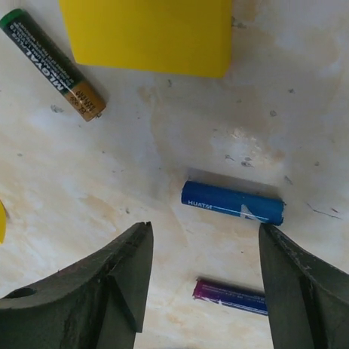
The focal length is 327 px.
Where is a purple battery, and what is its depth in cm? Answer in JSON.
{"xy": [229, 296], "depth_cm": 18.3}
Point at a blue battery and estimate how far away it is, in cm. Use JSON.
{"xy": [232, 204], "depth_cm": 13.7}
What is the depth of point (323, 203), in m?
0.131
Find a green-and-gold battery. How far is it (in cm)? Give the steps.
Position in the image: (51, 63)
Opposite edges: (42, 73), (64, 54)
Span in the image = √((64 - 42)² + (73 - 54)²) = 29 px
True span ≈ 1.0 cm
Distance = focal length × true span / span in the image = 327 × 1.0 / 29 = 11.3 cm
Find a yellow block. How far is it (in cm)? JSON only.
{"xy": [144, 34], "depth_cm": 9.3}
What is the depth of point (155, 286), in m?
0.212
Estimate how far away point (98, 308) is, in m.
0.078
